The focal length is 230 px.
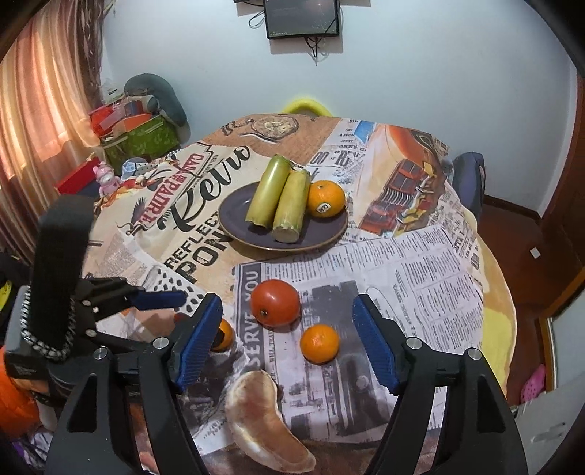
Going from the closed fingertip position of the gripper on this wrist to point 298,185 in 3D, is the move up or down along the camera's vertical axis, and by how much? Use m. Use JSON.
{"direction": "up", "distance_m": 0.115}

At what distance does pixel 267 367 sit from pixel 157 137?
1645mm

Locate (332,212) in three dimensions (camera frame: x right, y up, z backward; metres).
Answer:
(0.068, 0.044, -0.321)

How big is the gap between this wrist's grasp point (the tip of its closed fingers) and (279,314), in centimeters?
8.2

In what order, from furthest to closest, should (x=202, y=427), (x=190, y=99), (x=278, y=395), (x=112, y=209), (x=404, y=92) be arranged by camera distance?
(x=190, y=99)
(x=404, y=92)
(x=112, y=209)
(x=278, y=395)
(x=202, y=427)

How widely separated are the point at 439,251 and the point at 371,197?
150mm

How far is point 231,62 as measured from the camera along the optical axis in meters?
1.04

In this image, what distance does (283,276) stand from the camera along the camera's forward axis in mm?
268

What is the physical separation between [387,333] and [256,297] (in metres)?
0.15

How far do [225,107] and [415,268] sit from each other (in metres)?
1.51

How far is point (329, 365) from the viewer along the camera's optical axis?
7.54 inches

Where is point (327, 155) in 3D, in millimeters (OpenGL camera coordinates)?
(95, 195, -477)

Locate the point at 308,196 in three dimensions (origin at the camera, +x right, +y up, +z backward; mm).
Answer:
(33, 67, -322)

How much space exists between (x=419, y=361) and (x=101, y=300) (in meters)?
0.20

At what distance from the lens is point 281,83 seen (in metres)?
1.11

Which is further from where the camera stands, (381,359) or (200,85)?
(200,85)

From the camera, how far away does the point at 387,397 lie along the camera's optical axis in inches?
6.25

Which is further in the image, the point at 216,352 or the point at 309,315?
the point at 309,315

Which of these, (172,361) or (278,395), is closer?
(172,361)

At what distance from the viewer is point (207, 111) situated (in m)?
1.33

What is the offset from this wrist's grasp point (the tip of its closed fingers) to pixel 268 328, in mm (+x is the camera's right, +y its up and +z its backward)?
(-18, -53, -93)

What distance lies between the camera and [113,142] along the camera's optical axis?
1.11 m

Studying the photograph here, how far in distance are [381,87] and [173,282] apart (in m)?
1.35

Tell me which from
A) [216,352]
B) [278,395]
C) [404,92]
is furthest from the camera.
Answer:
[404,92]

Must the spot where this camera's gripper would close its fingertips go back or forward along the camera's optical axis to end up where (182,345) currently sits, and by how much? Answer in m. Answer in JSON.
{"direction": "back", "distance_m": 0.057}

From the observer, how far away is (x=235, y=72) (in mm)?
1093

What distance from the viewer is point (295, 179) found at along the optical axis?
12.31 inches
